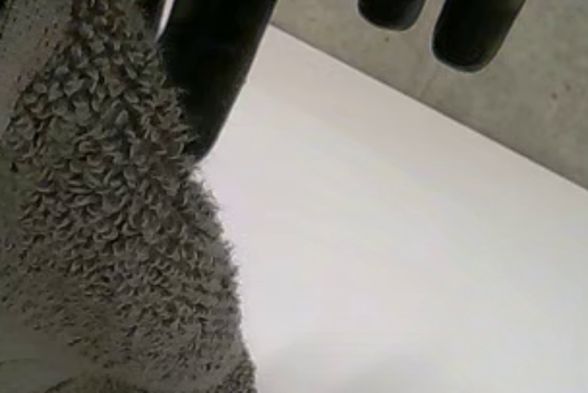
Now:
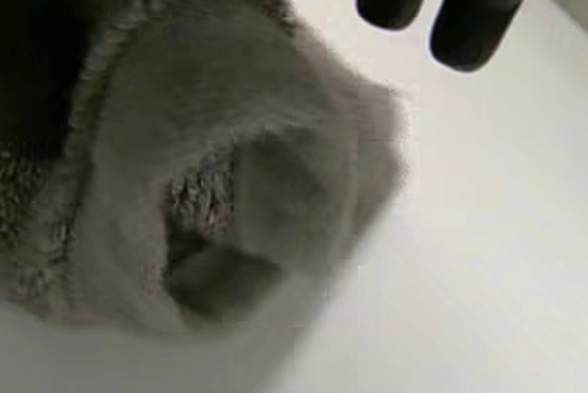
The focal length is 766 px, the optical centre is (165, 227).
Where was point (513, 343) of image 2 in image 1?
out of view
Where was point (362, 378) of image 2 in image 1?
out of view
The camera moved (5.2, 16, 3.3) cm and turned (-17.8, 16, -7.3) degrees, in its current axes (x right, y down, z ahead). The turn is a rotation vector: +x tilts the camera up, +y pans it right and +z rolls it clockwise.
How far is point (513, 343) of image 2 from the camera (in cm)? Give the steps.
Match in image 1: out of view, so can't triangulate
Depth ≈ 33.9 cm
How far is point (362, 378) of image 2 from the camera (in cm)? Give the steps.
Match in image 1: out of view, so can't triangulate
Depth ≈ 29.3 cm
